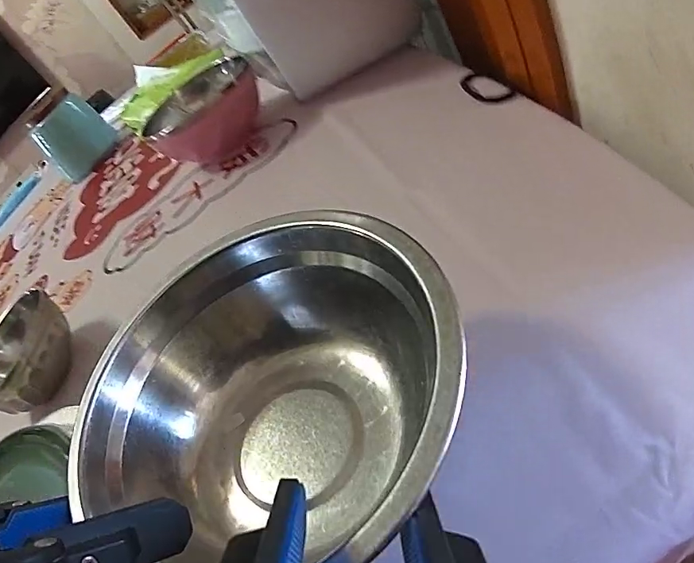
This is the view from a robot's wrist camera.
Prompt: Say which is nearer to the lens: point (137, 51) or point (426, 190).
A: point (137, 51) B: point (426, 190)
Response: B

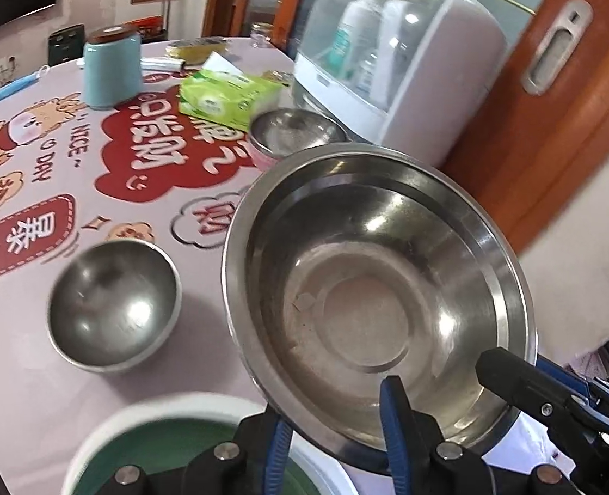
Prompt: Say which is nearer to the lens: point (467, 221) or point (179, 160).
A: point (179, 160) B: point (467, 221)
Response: B

